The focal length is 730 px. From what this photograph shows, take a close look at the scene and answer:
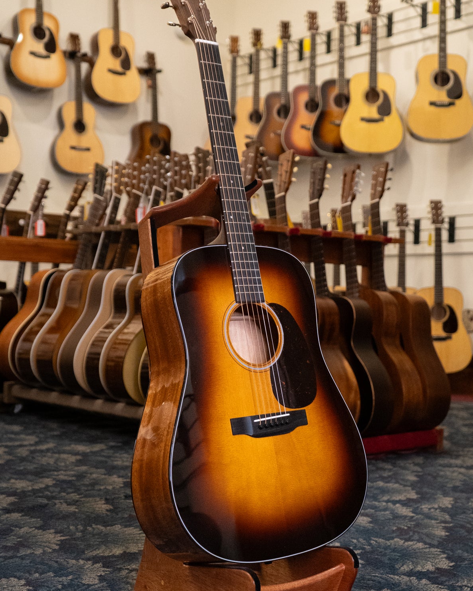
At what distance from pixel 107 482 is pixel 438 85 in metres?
3.46

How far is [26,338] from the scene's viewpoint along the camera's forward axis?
136 inches

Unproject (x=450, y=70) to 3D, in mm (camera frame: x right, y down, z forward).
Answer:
(1359, -1430, 4622)

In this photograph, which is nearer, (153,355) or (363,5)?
(153,355)

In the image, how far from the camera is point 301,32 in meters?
6.05

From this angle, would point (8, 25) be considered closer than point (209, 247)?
No

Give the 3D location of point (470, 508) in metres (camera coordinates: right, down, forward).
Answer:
(0.67, 0.61, 2.08)

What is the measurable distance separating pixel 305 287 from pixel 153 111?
4.70 metres

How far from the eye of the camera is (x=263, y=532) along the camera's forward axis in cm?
126

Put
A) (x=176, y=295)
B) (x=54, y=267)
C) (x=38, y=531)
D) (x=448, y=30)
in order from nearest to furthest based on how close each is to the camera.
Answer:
(x=176, y=295)
(x=38, y=531)
(x=54, y=267)
(x=448, y=30)

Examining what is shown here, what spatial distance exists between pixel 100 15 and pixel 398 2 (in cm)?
232

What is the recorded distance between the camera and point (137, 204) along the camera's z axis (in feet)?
11.3

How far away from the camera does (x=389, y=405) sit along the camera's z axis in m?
2.70

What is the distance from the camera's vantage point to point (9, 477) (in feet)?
7.70

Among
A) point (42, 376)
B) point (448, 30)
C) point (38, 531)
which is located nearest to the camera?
point (38, 531)

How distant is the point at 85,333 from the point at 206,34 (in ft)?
6.25

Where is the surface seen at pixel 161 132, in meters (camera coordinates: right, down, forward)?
(-0.61, -1.32, 5.89)

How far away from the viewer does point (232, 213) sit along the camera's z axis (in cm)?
145

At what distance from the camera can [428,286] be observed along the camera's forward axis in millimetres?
4855

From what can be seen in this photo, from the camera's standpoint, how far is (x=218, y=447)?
1.27 meters

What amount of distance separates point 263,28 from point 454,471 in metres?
4.88

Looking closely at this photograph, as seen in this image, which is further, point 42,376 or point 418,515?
point 42,376

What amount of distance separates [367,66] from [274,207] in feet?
9.62
